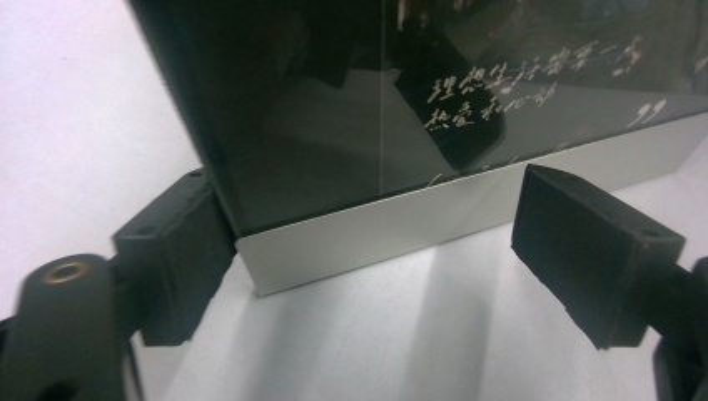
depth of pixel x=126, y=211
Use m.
Roughly 0.123 m.
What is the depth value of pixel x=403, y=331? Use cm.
Roughly 10.7 cm.
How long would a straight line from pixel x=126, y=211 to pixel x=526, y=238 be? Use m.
Roughly 0.125 m.
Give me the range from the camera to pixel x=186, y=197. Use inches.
Roughly 3.0 in.
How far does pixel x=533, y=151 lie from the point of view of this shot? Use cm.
Roughly 9.3 cm.
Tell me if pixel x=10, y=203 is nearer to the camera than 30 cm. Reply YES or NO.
YES.
